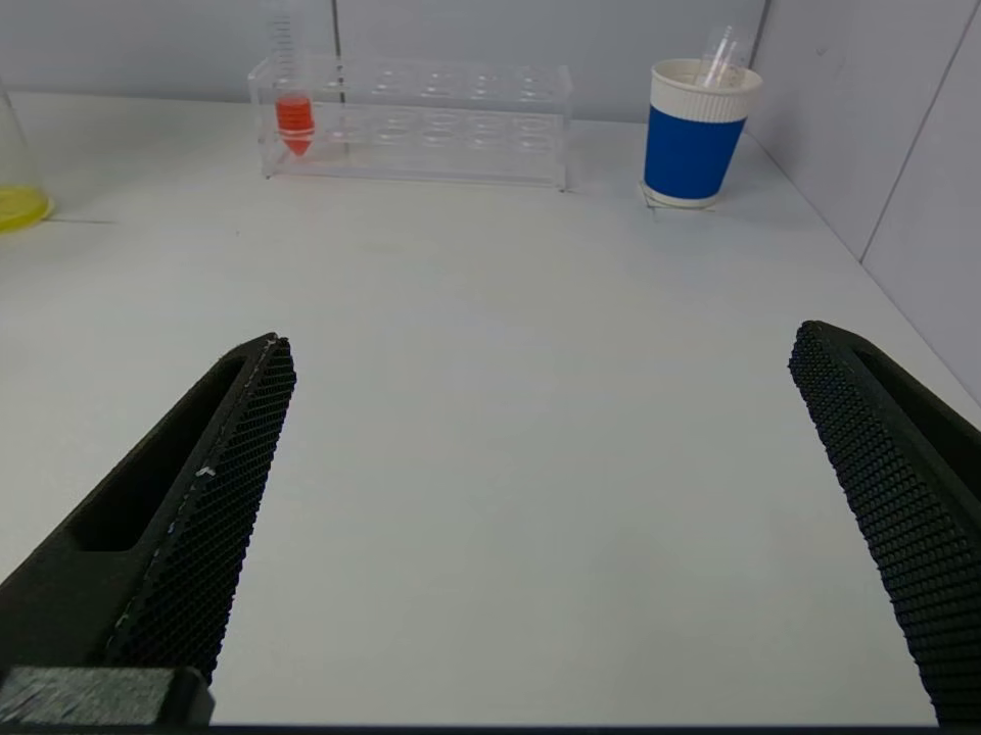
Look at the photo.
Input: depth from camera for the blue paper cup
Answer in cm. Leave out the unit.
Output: 45.3
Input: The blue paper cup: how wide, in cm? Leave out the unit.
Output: 6.3
